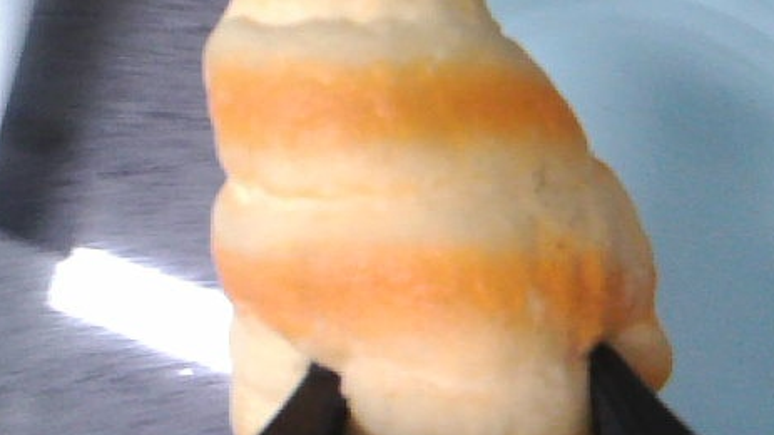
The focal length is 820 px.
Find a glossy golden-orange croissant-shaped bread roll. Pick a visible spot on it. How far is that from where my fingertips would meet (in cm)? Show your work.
Where the fingertips would meet: at (476, 415), depth ≈ 11.7 cm
Glossy golden-orange croissant-shaped bread roll: at (425, 236), depth ≈ 10.2 cm
Forward = object depth − fingertip depth = 10.2 − 11.7 = -1.5 cm
Right of the fingertips ≈ -0.6 cm
Down from the fingertips ≈ -2.6 cm
Distance = √(forward² + right² + down²) = √((-1.5)² + (-0.6)² + (-2.6)²) = 3.1 cm
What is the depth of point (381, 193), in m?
0.10
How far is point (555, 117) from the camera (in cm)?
11.9
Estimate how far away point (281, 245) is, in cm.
10.4
